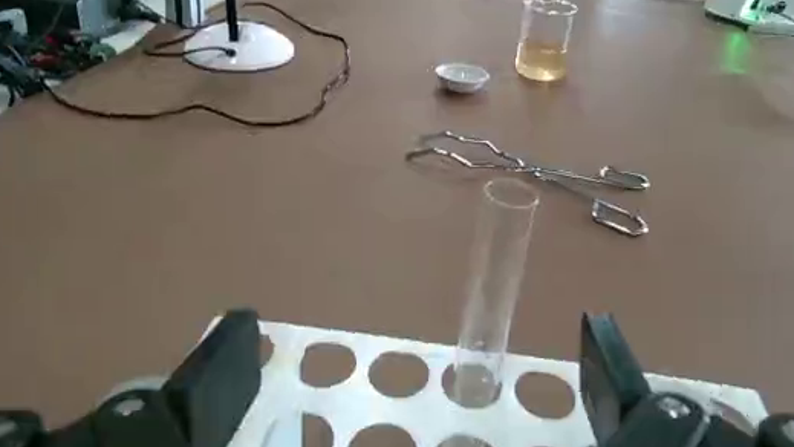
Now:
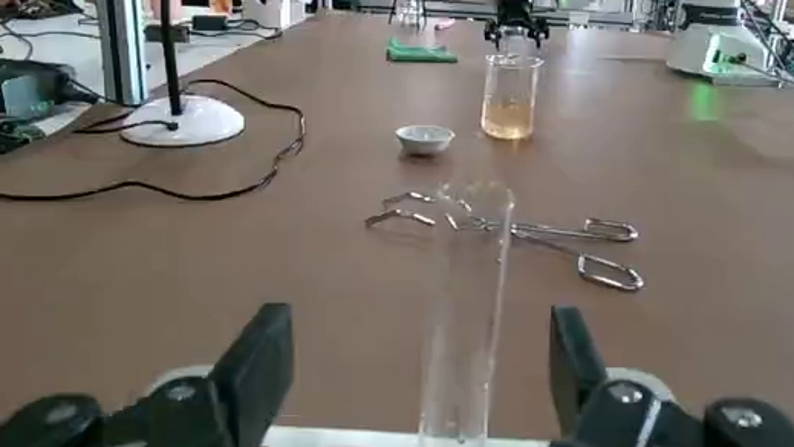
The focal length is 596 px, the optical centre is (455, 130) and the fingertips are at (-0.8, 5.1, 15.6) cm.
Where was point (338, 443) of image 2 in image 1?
[397, 347]
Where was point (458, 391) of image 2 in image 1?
[488, 317]
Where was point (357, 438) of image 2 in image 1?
[408, 345]
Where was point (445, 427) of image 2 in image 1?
[476, 345]
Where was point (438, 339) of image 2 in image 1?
[476, 287]
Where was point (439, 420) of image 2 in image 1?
[472, 340]
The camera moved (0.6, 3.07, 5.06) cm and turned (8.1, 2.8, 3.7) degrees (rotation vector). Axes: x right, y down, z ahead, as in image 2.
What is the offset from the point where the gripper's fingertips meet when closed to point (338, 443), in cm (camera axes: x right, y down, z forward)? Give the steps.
In image 1: (397, 347)
Lens distortion: small
Corrected for the turn = (397, 347) rotated by (-8.1, -2.8, -3.7) degrees = (381, 454)
Parallax in x = 381 − 338 = 43 px
Pixels from centre = 381 − 455 = -74 px
Depth = (focal length × move right − pixels from centre × move ahead) / parallax = (596 × 0.6 − (-74) × 5.06) / 43 = (357.6 − (-374.44)) / 43 = 732.04 / 43 = 17.0 cm
Right of the camera = (x − centre x) × depth / focal length = (338 − 455) × 17.0 / 596 = -3.3 cm
Down from the camera = (y − centre y) × depth / focal length = (443 − 130) × 17.0 / 596 = 8.9 cm
From the fingertips = (right, down, depth) − fingertips = (-3.3, 8.9, 17.0) − (-0.8, 5.1, 15.6) = (-2.5, 3.8, 1.4) cm
Between the fingers? no
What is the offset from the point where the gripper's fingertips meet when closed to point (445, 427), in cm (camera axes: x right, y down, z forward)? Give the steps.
In image 1: (476, 345)
Lens distortion: small
Corrected for the turn = (476, 345) rotated by (-8.1, -2.8, -3.7) degrees = (465, 445)
Parallax in x = 465 − 445 = 20 px
Pixels from centre = 465 − 455 = 10 px
Depth = (focal length × move right − pixels from centre × move ahead) / parallax = (596 × 0.6 − 10 × 5.06) / 20 = (357.6 − 50.6) / 20 = 307 / 20 = 15.3 cm
Right of the camera = (x − centre x) × depth / focal length = (445 − 455) × 15.3 / 596 = -0.3 cm
Down from the camera = (y − centre y) × depth / focal length = (427 − 130) × 15.3 / 596 = 7.6 cm
From the fingertips = (right, down, depth) − fingertips = (-0.3, 7.6, 15.3) − (-0.8, 5.1, 15.6) = (0.5, 2.5, -0.3) cm
Between the fingers? no
